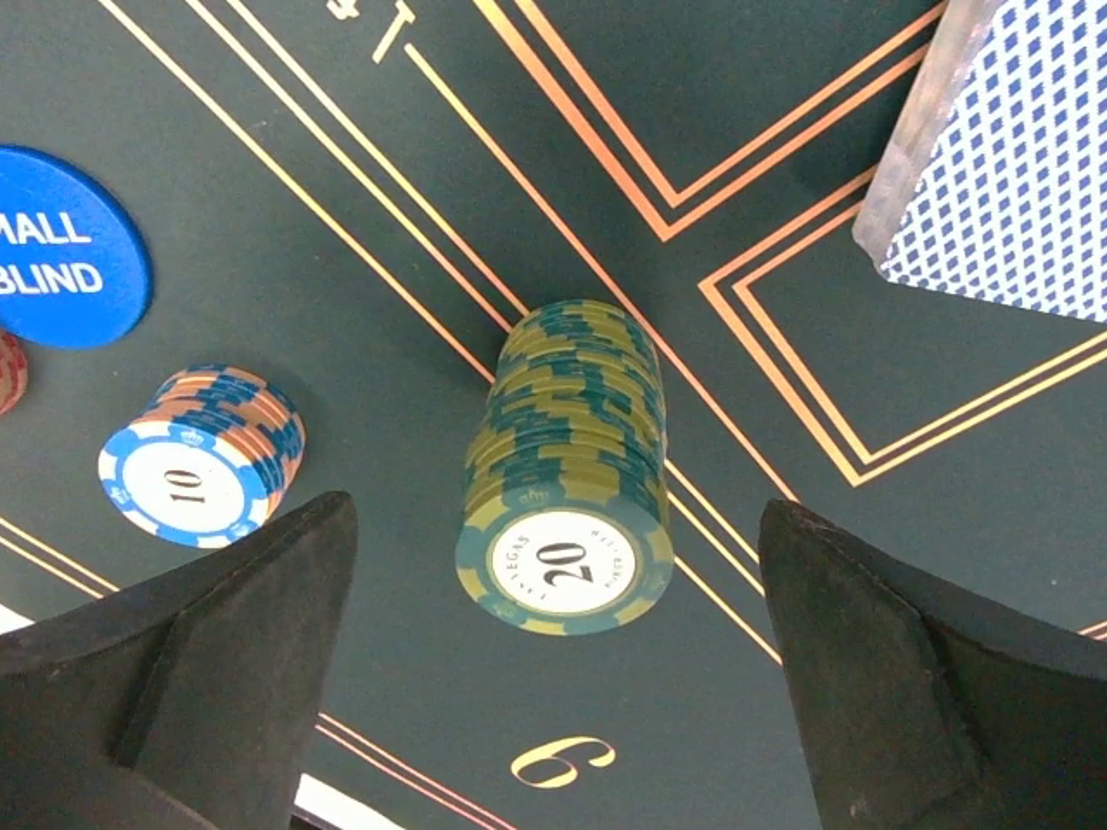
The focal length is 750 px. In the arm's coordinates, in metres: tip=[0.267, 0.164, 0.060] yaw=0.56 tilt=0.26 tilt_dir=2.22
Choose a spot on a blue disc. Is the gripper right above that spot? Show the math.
Blue disc: at (33, 242)
Spot straight below the gripper: (555, 505)
Offset right in the image: about -0.119 m
Offset up in the image: about 0.036 m
Image right, in the arm's axes = (cos(yaw), sin(yaw)) = (cos(0.56), sin(0.56)) = (0.847, 0.531)
Image up, in the arm's axes = (-sin(yaw), cos(yaw)) = (-0.531, 0.847)
Move = offset right * image right + offset up * image up = -0.119 * (0.847, 0.531) + 0.036 * (-0.531, 0.847) = (-0.120, -0.033) m
Target = tip + move = (0.267, 0.164) + (-0.120, -0.033) = (0.147, 0.131) m
Length of the move = sqrt((-0.120)^2 + (-0.033)^2) = 0.124 m
Lined up (within 0.02 m)? 0.124 >= 0.02, so no
